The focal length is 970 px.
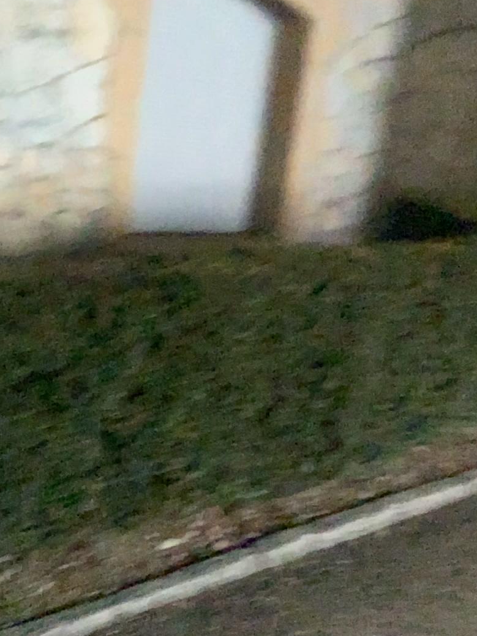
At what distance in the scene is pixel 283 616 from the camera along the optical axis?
246 cm

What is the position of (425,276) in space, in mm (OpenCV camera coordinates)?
(565, -125, 2924)

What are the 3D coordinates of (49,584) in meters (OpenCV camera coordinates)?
(-0.47, 0.66, 2.40)

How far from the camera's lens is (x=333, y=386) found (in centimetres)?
270

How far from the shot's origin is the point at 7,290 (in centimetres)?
217

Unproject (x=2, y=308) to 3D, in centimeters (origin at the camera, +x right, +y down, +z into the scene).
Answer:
(-50, -2, 209)

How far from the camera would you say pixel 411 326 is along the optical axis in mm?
2888

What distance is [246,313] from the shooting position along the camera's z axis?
8.22ft

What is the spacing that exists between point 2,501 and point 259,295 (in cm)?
85

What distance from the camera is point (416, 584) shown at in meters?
2.70

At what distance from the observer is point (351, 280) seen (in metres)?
2.72

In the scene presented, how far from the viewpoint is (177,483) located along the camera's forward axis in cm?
242

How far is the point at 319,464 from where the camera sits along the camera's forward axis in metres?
2.73
